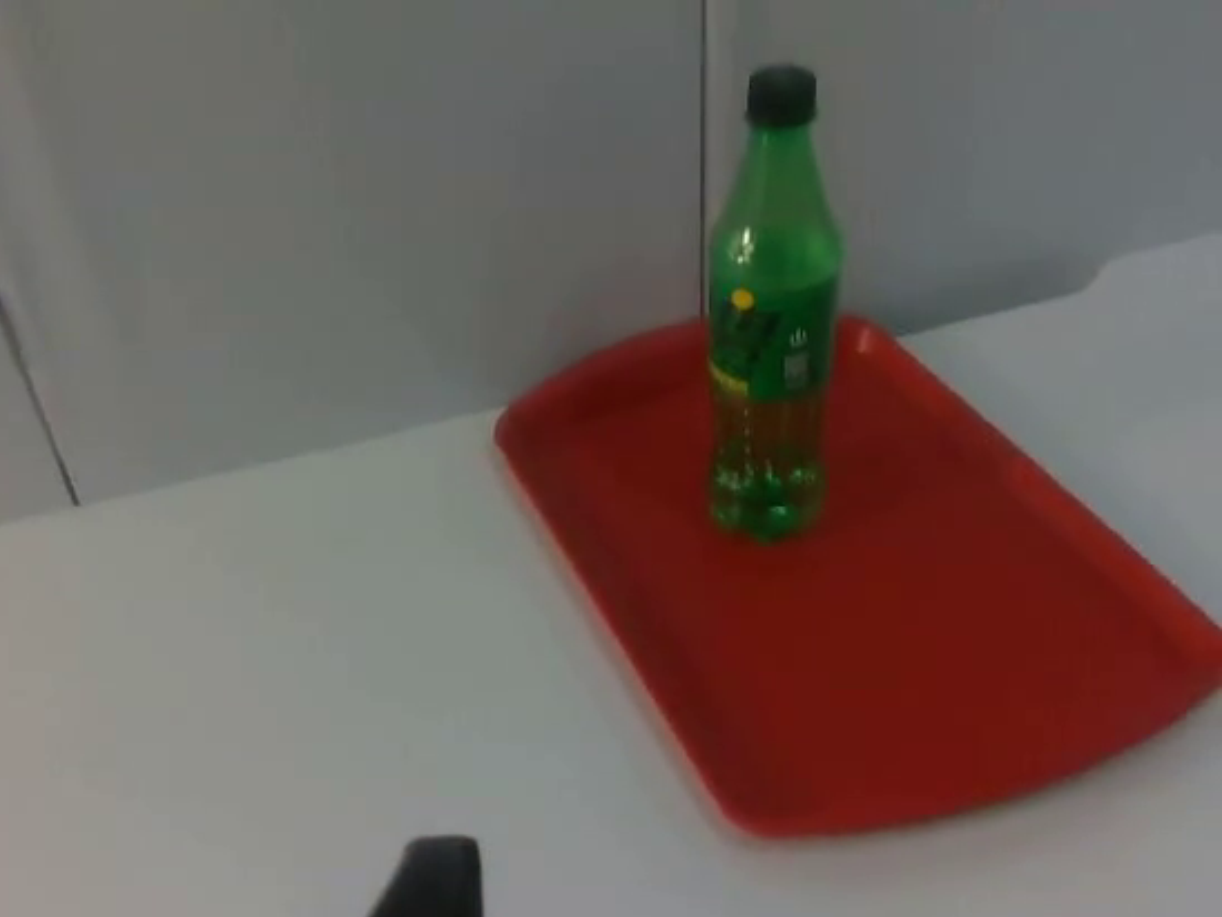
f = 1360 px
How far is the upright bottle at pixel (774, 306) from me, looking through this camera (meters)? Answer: 0.631 meters
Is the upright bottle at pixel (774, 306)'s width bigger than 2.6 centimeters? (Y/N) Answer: Y
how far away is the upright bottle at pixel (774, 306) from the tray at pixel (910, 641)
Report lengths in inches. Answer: 6.9 inches
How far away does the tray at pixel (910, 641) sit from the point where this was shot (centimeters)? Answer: 66.6 centimeters
